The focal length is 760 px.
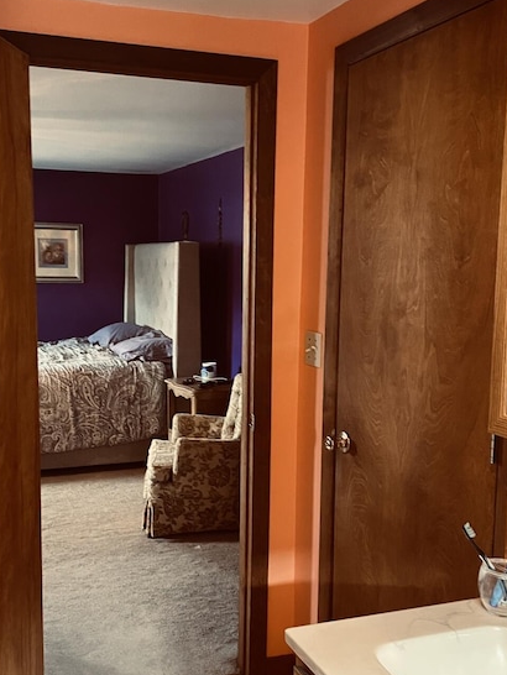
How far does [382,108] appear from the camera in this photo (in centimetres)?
206

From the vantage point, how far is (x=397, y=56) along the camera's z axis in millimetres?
1987

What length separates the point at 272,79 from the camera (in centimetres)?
245

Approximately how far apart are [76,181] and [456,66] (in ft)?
19.2

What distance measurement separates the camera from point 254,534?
102 inches

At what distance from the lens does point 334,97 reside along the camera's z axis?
229cm

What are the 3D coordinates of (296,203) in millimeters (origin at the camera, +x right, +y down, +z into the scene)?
(139, -440, 2539)

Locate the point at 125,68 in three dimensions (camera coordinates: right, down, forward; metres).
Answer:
(-0.38, -0.80, 2.28)

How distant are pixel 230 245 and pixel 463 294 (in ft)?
13.8

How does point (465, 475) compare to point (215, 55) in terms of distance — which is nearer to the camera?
point (465, 475)

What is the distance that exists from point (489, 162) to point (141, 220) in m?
6.03

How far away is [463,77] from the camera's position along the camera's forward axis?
176 cm

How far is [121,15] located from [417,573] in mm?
1778

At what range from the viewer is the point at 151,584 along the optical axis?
3.45 m

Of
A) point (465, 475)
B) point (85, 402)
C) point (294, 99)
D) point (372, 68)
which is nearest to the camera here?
point (465, 475)

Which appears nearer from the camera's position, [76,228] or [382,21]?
[382,21]

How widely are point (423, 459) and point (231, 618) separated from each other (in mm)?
1553

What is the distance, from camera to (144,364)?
18.3 feet

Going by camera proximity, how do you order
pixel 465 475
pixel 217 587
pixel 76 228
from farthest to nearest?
1. pixel 76 228
2. pixel 217 587
3. pixel 465 475

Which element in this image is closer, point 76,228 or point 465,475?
point 465,475

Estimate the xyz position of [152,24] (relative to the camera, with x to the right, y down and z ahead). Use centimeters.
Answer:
(-30, -94, 231)

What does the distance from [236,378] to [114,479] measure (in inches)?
50.8

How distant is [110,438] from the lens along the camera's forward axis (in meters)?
5.31
